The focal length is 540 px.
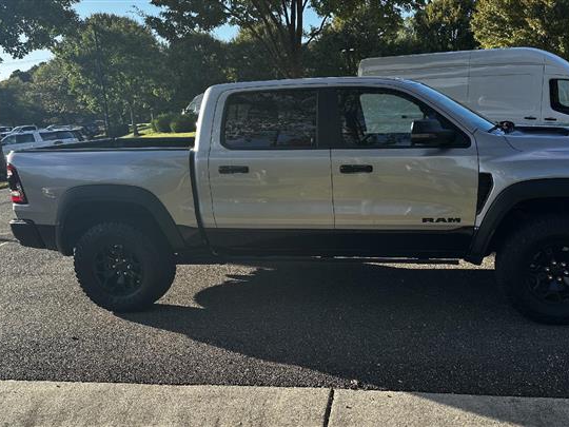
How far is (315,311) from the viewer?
4.62 metres

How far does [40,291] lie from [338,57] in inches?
1335

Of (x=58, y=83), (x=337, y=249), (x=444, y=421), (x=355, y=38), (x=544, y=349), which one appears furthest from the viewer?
(x=58, y=83)

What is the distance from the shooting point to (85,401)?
343 cm

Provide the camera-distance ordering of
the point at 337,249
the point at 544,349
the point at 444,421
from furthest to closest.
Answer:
the point at 337,249 → the point at 544,349 → the point at 444,421

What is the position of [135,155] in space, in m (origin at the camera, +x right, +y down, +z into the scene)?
(-1.24, -0.48, 4.59)

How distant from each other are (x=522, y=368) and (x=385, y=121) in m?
2.06

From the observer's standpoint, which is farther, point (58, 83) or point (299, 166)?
point (58, 83)

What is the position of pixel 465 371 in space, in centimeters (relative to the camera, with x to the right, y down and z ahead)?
(117, 102, 343)

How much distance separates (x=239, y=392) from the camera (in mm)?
3386

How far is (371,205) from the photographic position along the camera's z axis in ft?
13.7

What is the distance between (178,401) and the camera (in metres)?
3.34

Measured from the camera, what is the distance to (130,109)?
48763 mm

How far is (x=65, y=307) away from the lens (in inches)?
201

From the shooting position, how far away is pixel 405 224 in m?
4.14

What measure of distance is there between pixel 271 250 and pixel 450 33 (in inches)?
1703

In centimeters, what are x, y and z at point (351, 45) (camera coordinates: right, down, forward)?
(472, -1179, 3781)

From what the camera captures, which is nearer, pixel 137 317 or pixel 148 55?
pixel 137 317

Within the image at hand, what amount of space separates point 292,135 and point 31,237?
252 cm

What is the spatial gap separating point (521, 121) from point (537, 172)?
6.73m

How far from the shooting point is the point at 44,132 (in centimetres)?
2414

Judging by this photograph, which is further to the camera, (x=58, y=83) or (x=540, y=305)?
(x=58, y=83)

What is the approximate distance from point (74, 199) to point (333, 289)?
243 cm
